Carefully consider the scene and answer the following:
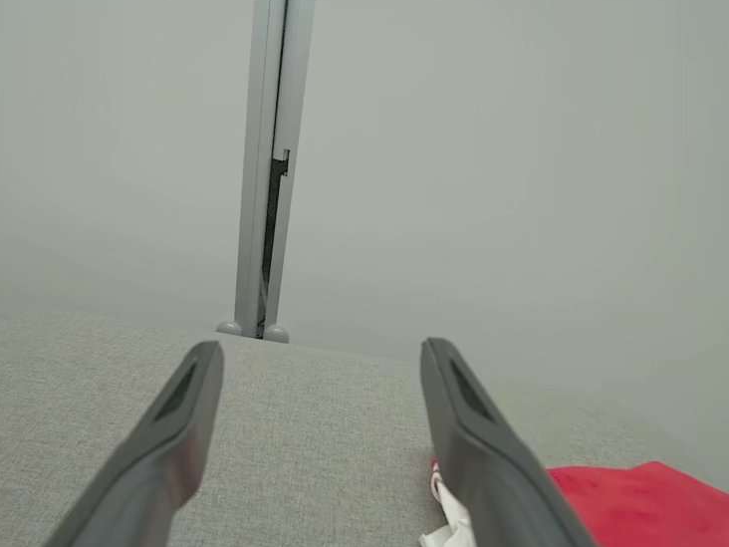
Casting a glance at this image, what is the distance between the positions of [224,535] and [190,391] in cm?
18.3

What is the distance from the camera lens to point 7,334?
0.38 meters

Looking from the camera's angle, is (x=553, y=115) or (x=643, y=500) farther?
(x=553, y=115)

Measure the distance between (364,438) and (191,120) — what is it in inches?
20.47

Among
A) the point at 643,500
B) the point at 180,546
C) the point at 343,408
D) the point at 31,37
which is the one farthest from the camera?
the point at 31,37

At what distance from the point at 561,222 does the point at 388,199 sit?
0.24 metres

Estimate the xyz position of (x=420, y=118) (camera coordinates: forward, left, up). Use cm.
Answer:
(68.4, -7.4, 20.6)

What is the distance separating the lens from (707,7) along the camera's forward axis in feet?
2.15

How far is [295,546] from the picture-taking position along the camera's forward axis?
0.24 metres

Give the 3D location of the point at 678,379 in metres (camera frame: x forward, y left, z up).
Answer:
(0.791, -0.484, -0.165)

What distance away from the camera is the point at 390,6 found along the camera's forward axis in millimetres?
651

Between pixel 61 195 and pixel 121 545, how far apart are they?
75.1 cm

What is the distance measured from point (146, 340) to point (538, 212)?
548 mm

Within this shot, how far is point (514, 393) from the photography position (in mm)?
452

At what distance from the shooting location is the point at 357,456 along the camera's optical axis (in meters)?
0.31

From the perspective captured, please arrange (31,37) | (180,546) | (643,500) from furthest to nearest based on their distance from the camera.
(31,37)
(643,500)
(180,546)

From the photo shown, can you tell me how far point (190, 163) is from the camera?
68.0 cm

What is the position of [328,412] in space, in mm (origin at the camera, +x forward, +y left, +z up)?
(363, 27, -105)

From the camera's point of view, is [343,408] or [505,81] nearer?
[343,408]

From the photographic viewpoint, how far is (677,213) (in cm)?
72.2

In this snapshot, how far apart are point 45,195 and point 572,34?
0.74m

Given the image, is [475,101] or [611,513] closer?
[611,513]

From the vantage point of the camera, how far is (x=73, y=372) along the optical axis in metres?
0.35
